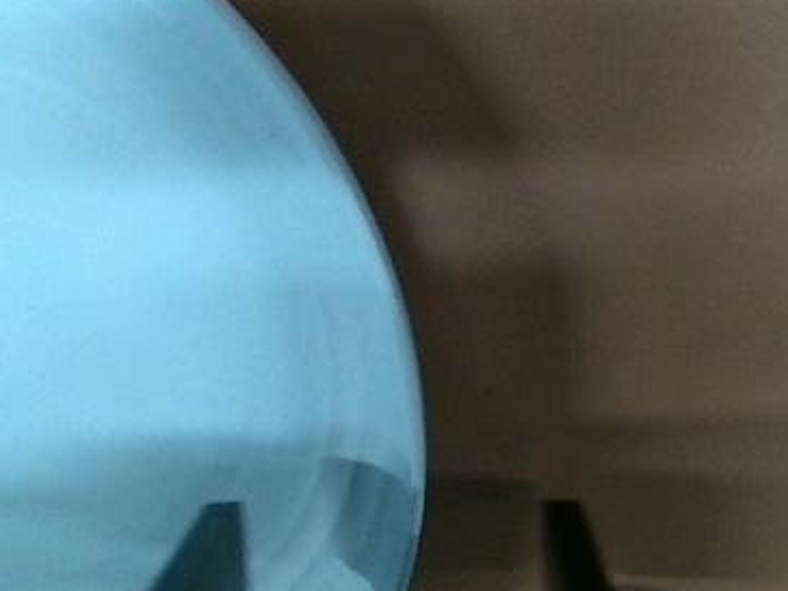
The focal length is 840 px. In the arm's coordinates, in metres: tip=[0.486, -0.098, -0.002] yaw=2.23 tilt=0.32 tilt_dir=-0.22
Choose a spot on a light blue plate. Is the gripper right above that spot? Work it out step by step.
Light blue plate: at (76, 297)
Where the gripper would land: (394, 535)
Gap right in the picture: about -0.065 m
Gap up in the picture: about 0.044 m
Picture right, in the arm's axes = (cos(yaw), sin(yaw)) = (cos(2.23), sin(2.23)) = (-0.612, 0.790)
Picture up, in the arm's axes = (-sin(yaw), cos(yaw)) = (-0.790, -0.612)
Move = gap right * picture right + gap up * picture up = -0.065 * (-0.612, 0.790) + 0.044 * (-0.790, -0.612) = (0.005, -0.078) m
Goal = tip + move = (0.486, -0.098) + (0.005, -0.078) = (0.491, -0.176) m
Length of the move = sqrt(0.005^2 + (-0.078)^2) = 0.078 m
Lined up (within 0.02 m)? 0.078 >= 0.02, so no
